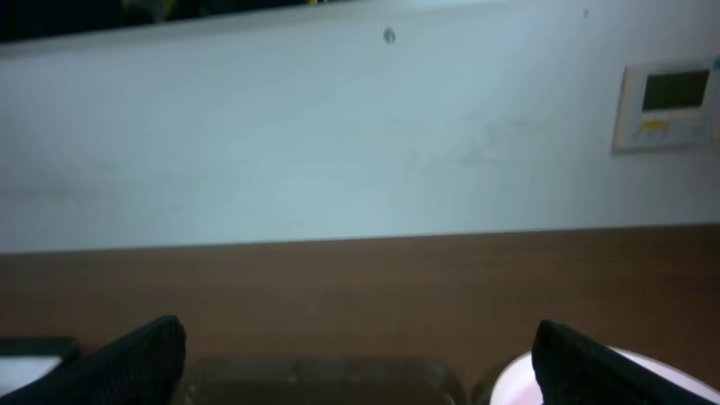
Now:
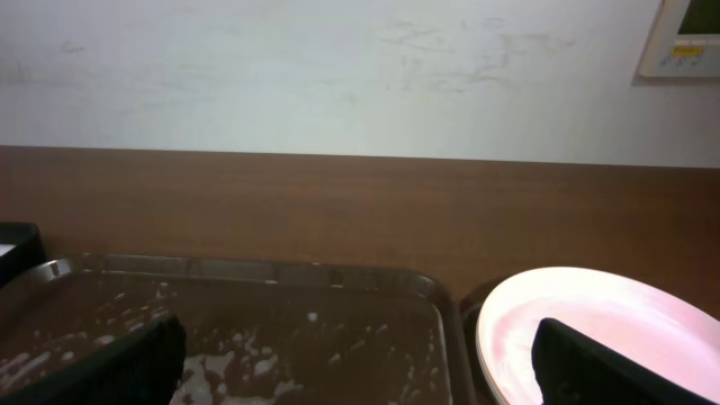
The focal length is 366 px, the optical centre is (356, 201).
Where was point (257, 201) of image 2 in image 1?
[274, 293]
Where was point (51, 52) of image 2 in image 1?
[89, 168]
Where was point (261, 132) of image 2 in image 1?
[275, 222]
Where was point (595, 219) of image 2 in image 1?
[596, 289]
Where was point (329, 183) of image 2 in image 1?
[340, 269]
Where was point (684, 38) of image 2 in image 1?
[649, 114]
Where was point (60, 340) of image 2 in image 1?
out of view
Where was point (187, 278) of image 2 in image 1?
[214, 380]
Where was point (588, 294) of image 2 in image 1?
hidden
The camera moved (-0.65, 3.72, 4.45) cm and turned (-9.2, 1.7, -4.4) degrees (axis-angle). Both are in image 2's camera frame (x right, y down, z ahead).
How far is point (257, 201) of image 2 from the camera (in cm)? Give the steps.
Same point in image 1: (274, 293)
Lens distortion: small
With the camera's turn undone = (274, 293) rotated by (9.2, -1.7, 4.4) degrees = (260, 226)
Shift in y = 226 - 201 = 25 px
Pixels from centre = 226 - 201 = 25 px
Depth = (focal length × move down - pixels from centre × move ahead) / shift = (366 × 3.72 - 25 × 4.45) / 25 = (1361.52 - 111.25) / 25 = 1250.27 / 25 = 50.0 cm
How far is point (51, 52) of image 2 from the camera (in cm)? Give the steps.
Same point in image 1: (89, 168)
Lens distortion: small
With the camera's turn undone = (89, 168) rotated by (9.2, -1.7, 4.4) degrees = (69, 84)
Shift in y = 84 - 52 = 32 px
Pixels from centre = 84 - 201 = -117 px
Depth = (focal length × move down - pixels from centre × move ahead) / shift = (366 × 3.72 - (-117) × 4.45) / 32 = (1361.52 - (-520.65)) / 32 = 1882.17 / 32 = 58.8 cm
